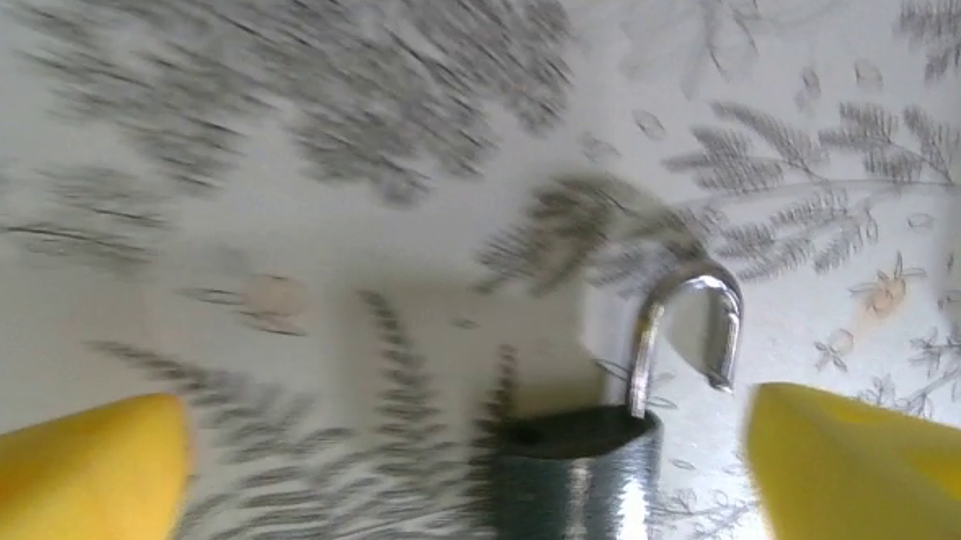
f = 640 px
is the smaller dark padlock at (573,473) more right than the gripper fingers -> yes
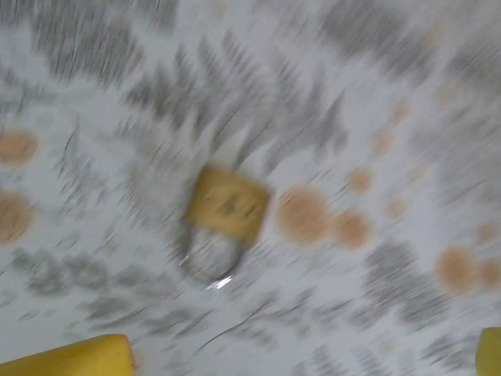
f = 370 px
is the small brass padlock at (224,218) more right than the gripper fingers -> no
